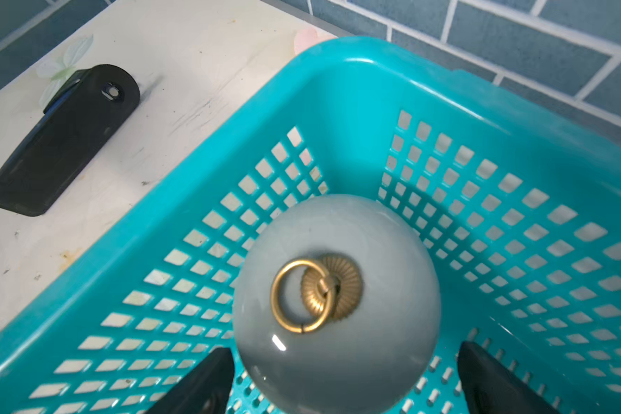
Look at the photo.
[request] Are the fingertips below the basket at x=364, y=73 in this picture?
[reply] Yes.
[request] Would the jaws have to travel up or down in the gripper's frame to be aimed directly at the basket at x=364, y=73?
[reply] Up.
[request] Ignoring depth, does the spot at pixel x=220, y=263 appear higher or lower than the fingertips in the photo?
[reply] Higher.
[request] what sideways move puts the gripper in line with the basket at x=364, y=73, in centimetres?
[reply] 1.1 cm right.
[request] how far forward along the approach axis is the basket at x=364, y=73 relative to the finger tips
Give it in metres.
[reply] 0.063 m.
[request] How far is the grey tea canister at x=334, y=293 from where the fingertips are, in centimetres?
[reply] 3.2 cm.
